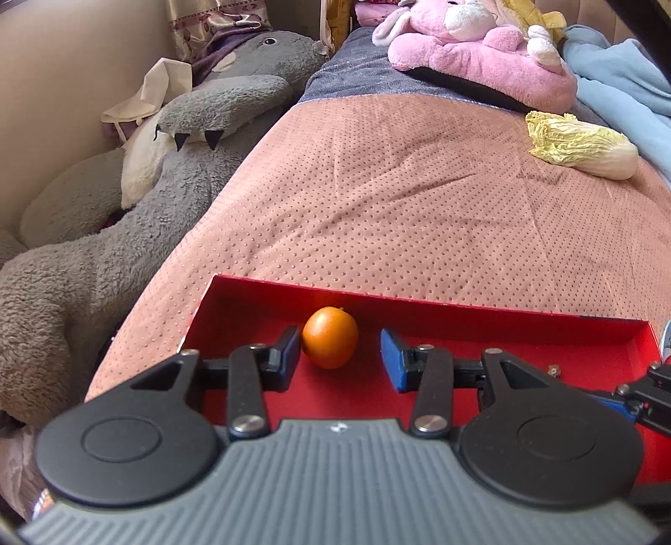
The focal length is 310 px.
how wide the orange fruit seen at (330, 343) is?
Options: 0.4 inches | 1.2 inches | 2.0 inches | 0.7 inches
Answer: 1.2 inches
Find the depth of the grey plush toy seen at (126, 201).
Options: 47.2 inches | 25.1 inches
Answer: 25.1 inches
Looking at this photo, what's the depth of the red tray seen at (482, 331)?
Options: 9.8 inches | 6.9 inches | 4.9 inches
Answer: 6.9 inches
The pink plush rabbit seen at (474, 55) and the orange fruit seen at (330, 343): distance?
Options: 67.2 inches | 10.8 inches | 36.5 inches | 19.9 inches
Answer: 19.9 inches
